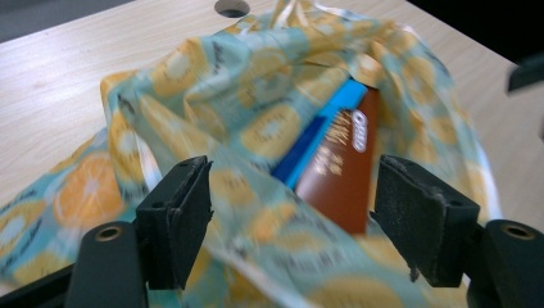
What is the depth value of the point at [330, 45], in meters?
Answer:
Close to 0.257 meters.
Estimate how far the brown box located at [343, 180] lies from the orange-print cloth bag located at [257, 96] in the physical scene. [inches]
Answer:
The distance is about 3.9 inches.
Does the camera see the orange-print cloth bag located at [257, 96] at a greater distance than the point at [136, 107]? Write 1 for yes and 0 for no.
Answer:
1
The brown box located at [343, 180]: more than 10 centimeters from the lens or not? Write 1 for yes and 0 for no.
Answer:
1
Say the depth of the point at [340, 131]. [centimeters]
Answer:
Estimated at 23.3 centimeters.
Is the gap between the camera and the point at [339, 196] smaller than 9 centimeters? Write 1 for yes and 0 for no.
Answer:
0
